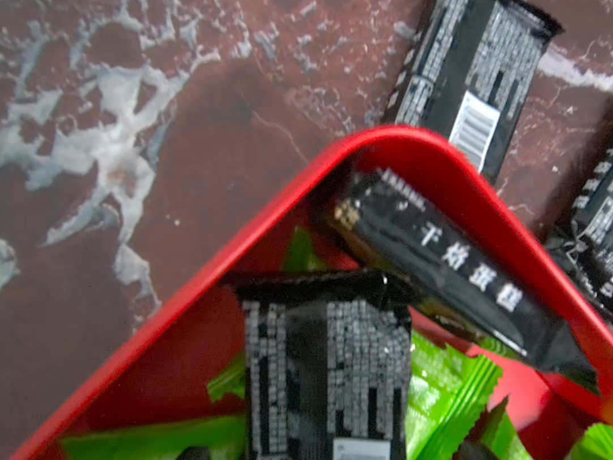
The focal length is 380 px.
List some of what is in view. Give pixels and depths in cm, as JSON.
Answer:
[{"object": "black packet", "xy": [321, 377], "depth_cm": 9.4}]

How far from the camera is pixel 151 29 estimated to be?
5.20 inches

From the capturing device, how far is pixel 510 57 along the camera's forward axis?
0.132 metres

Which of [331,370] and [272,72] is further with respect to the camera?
[272,72]

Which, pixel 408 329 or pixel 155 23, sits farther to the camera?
pixel 155 23

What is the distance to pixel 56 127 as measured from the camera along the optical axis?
127 mm

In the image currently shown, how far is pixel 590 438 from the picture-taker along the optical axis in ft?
0.394

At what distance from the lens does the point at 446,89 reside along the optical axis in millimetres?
126

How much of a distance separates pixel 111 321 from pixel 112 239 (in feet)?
0.080

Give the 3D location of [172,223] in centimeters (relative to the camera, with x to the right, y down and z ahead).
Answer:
(-4.3, -0.2, 12.9)

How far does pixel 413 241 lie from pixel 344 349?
3.0 cm

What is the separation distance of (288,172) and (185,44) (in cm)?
5.2

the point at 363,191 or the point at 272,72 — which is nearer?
the point at 363,191

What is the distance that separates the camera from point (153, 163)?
12.9 centimetres

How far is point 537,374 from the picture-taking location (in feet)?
0.444

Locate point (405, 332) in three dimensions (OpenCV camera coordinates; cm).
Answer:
(2.5, 2.4, 9.4)

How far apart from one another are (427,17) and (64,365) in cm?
16.2

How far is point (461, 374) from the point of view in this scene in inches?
4.74
